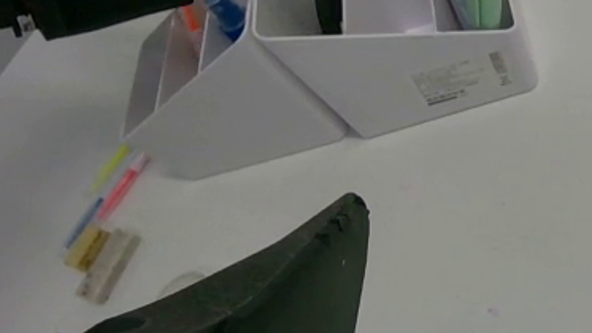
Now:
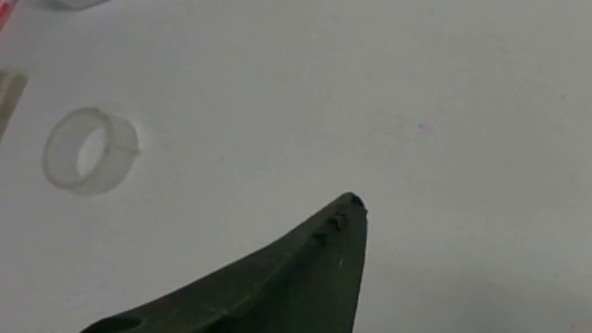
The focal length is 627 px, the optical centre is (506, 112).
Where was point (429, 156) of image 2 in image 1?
out of view
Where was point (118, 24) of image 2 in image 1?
[226, 195]
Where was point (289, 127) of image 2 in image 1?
[371, 302]
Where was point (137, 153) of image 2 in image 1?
hidden
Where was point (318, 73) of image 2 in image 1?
[399, 254]
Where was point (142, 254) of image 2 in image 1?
out of view
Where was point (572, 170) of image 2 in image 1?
out of view
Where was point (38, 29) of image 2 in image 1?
[157, 194]
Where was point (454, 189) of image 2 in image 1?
out of view
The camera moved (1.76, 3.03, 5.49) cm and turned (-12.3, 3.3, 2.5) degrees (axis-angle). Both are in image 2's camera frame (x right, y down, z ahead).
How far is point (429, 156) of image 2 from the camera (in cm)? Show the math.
In image 1: out of view, so can't triangulate
Depth ≈ 33.6 cm
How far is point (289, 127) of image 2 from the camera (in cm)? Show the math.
In image 1: (371, 302)
Lens distortion: small
Without the rotation = (371, 302) rotated by (12.3, -3.3, -2.5) degrees = (344, 170)
Disparity in x = 344 − 289 = 55 px
Pixels from centre = 344 − 506 = -162 px
Depth = (focal length × move right − pixels from centre × move ahead) / disparity = (627 × 1.76 − (-162) × 5.49) / 55 = (1103.52 − (-889.38)) / 55 = 1992.9 / 55 = 36.2 cm
